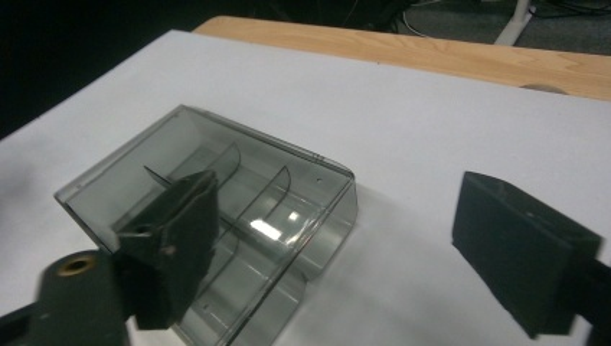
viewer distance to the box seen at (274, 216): 23.6 centimeters
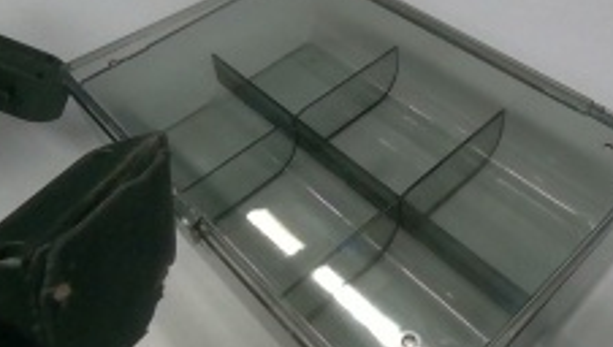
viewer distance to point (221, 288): 22.2 centimeters
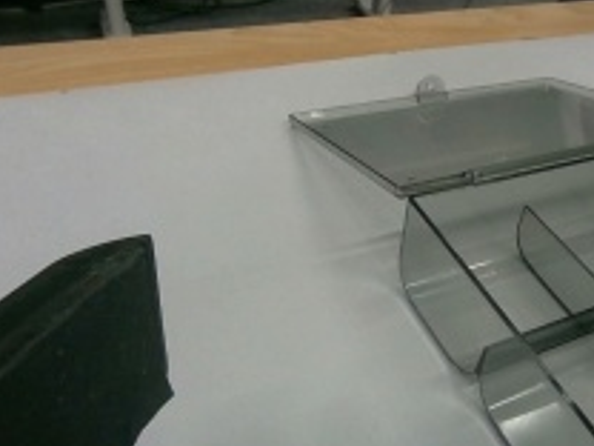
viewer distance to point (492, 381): 19.8 centimeters
